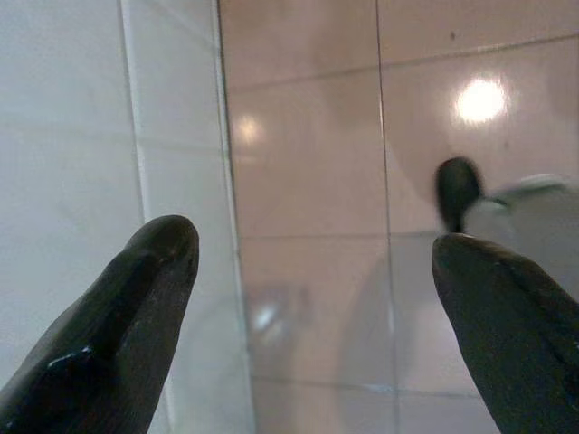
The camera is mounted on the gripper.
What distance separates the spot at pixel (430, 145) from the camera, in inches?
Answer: 23.7
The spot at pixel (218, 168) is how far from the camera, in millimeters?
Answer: 668
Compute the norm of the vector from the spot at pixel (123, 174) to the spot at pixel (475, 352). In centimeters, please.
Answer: 42.4
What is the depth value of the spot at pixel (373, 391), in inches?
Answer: 26.7
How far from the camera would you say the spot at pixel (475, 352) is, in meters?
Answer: 0.083
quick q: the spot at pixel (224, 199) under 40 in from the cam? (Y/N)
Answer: Y
